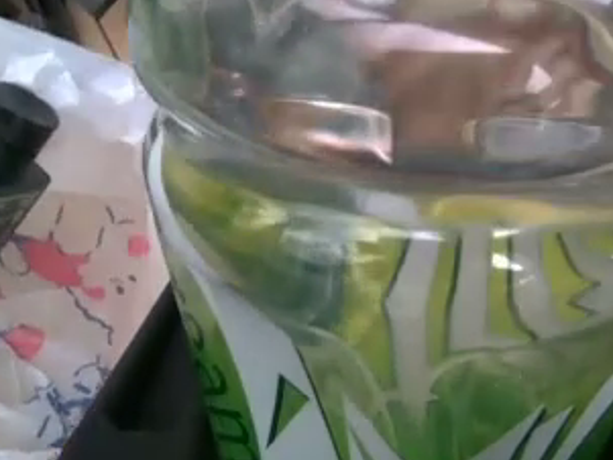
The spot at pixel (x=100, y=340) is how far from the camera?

16.6 inches

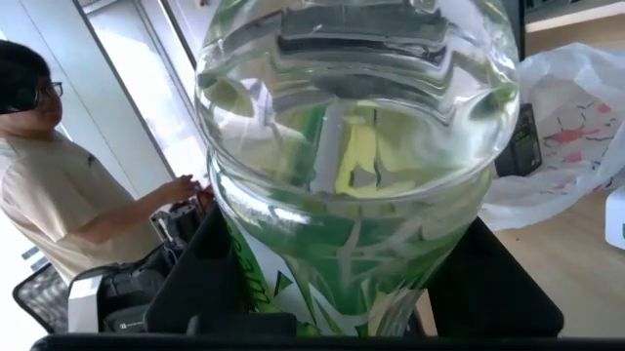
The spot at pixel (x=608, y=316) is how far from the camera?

9.9 inches

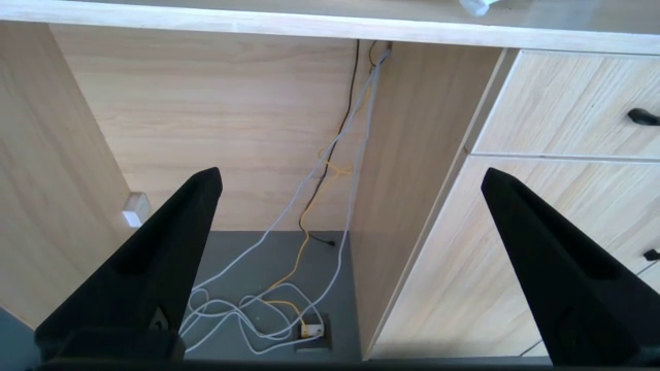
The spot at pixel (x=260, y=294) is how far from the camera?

44.5 inches

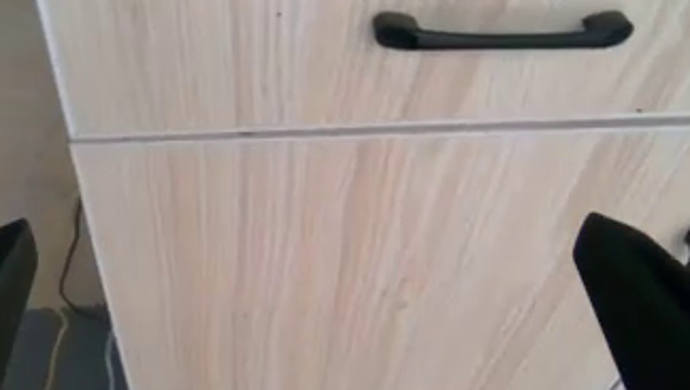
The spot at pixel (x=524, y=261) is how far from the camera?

21.3 inches

